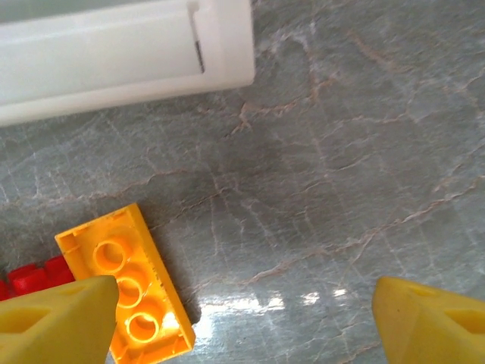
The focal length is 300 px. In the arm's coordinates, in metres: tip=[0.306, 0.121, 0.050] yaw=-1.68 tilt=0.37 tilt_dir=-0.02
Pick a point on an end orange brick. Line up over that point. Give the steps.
End orange brick: at (125, 284)
Going straight down, the gripper lands at: (249, 253)
Error right in the picture ≈ -0.050 m
Error up in the picture ≈ -0.011 m
Picture right, in the arm's axes = (cos(yaw), sin(yaw)) = (cos(-1.68), sin(-1.68)) = (-0.109, -0.994)
Picture up, in the arm's axes = (-sin(yaw), cos(yaw)) = (0.994, -0.109)
Move = error right · picture right + error up · picture up = -0.050 · (-0.109, -0.994) + (-0.011) · (0.994, -0.109) = (-0.005, 0.051) m
New position = tip + move = (0.306, 0.121) + (-0.005, 0.051) = (0.301, 0.172) m
Length of the move = √((-0.005)² + 0.051²) = 0.051 m
Already lined up (within 0.02 m)? 0.051 ≥ 0.02, so no
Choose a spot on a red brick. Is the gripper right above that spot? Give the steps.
Red brick: at (27, 277)
Going straight down, the gripper lands at: (249, 253)
Error right in the picture ≈ -0.092 m
Error up in the picture ≈ -0.008 m
Picture right, in the arm's axes = (cos(yaw), sin(yaw)) = (cos(-1.68), sin(-1.68)) = (-0.109, -0.994)
Picture up, in the arm's axes = (-sin(yaw), cos(yaw)) = (0.994, -0.109)
Move = error right · picture right + error up · picture up = -0.092 · (-0.109, -0.994) + (-0.008) · (0.994, -0.109) = (0.002, 0.092) m
New position = tip + move = (0.306, 0.121) + (0.002, 0.092) = (0.308, 0.213) m
Length of the move = √(0.002² + 0.092²) = 0.092 m
Lined up (within 0.02 m)? 0.092 ≥ 0.02, so no
